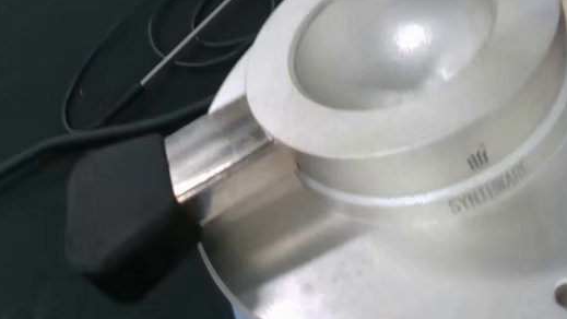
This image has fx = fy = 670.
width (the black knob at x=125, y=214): 3.1 centimetres
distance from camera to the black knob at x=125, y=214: 16.9 centimetres
